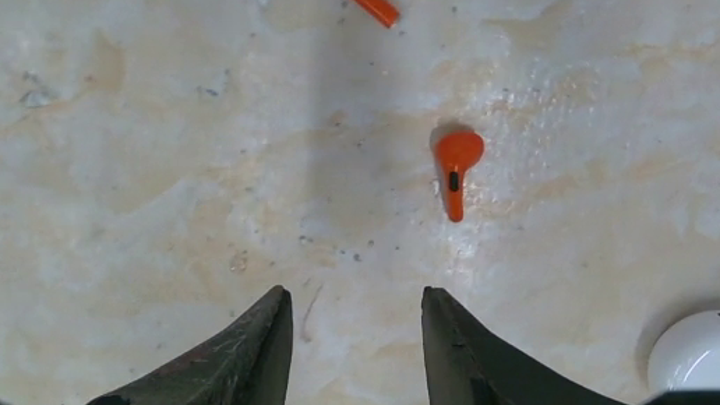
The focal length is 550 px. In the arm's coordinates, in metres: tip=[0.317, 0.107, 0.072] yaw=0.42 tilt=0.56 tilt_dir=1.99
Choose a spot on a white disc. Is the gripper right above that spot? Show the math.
White disc: pixel (715, 351)
Spot straight below the gripper: (361, 230)
Error right in the image ~ 0.132 m
Error up in the image ~ -0.041 m
Image right, in the arm's axes = (cos(yaw), sin(yaw)) = (cos(0.42), sin(0.42)) = (0.913, 0.408)
Image up, in the arm's axes = (-sin(yaw), cos(yaw)) = (-0.408, 0.913)
Move = error right * image right + error up * image up = 0.132 * (0.913, 0.408) + (-0.041) * (-0.408, 0.913) = (0.137, 0.016) m
Target = tip + move = (0.317, 0.107) + (0.137, 0.016) = (0.454, 0.123) m
Distance to move = sqrt(0.137**2 + 0.016**2) = 0.138 m
Lined up (within 0.02 m)? 0.138 >= 0.02, so no
